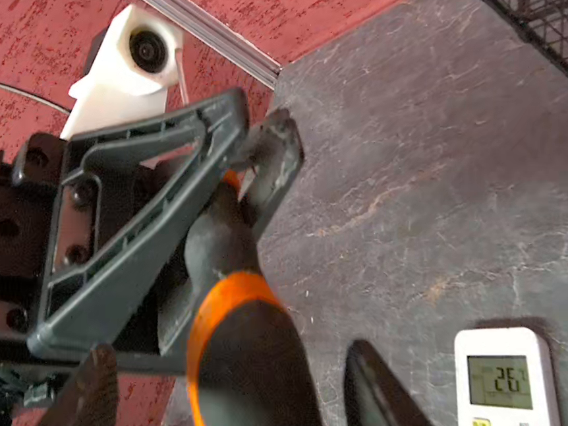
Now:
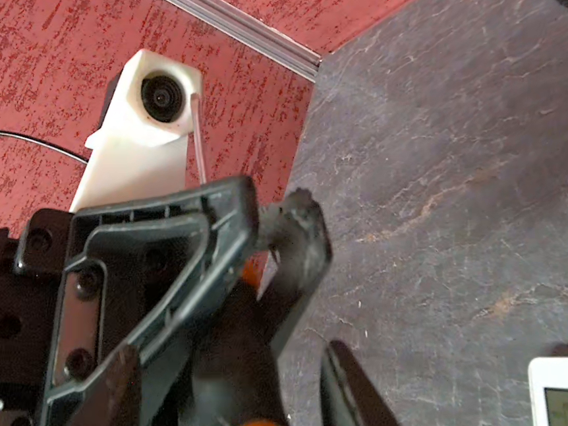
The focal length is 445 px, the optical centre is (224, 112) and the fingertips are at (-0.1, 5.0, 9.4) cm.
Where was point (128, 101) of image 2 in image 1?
[117, 48]
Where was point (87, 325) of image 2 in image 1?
[82, 228]
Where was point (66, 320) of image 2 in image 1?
[63, 223]
